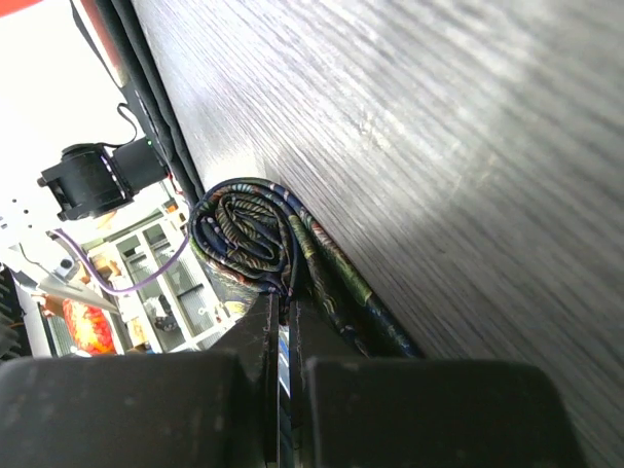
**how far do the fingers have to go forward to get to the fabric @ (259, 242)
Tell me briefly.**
8 millimeters more.

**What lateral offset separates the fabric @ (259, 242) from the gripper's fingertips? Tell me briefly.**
Best guess: 10 millimeters to the left.

